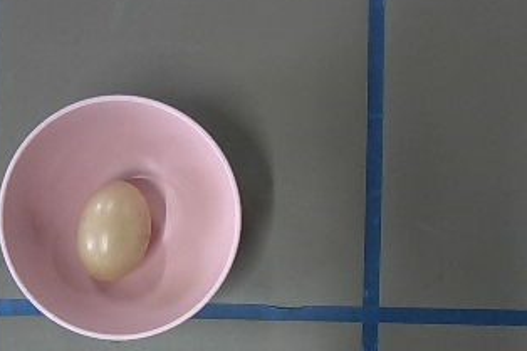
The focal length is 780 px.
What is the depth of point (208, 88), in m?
0.47
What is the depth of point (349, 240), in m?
0.47
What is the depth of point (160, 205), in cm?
46.9
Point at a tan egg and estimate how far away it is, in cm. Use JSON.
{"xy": [114, 219], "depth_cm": 44.6}
